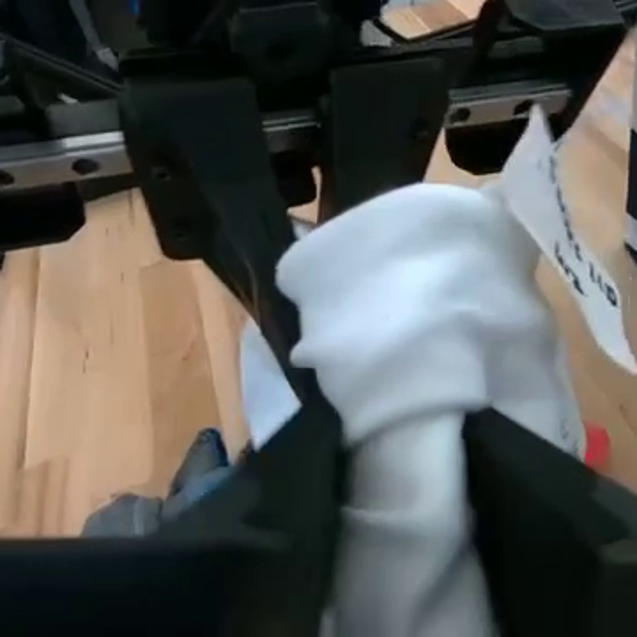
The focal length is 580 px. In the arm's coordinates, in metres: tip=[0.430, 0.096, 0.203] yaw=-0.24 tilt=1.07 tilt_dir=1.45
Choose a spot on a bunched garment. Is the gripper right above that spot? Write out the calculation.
Bunched garment: pixel (399, 416)
Going straight down, the gripper lands at: (404, 421)
Offset right in the picture ≈ 0.001 m
Offset up in the picture ≈ -0.010 m
Picture right, in the arm's axes = (cos(yaw), sin(yaw)) = (cos(-0.24), sin(-0.24)) = (0.971, -0.238)
Picture up, in the arm's axes = (-sin(yaw), cos(yaw)) = (0.238, 0.971)
Move = offset right × picture right + offset up × picture up = 0.001 × (0.971, -0.238) + (-0.010) × (0.238, 0.971) = (-0.001, -0.010) m
Goal = tip + move = (0.430, 0.096) + (-0.001, -0.010) = (0.429, 0.086) m
Length of the move = √((-0.001)² + (-0.010)²) = 0.010 m
Lined up (within 0.02 m)? 0.010 < 0.02, so yes
